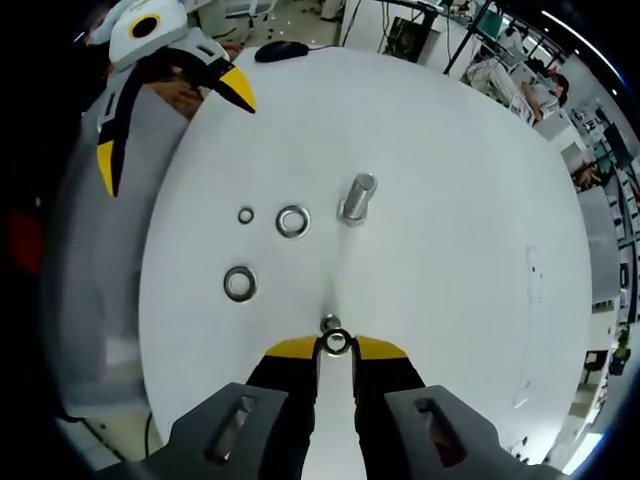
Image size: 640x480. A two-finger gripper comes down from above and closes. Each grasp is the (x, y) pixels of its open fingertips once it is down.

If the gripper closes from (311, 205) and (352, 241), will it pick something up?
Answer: No

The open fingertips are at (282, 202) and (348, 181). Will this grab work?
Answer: No

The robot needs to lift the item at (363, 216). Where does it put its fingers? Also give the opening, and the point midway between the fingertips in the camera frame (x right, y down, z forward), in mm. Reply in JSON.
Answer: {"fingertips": [[348, 174], [369, 226]], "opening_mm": 54, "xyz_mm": [28, -42, 187]}

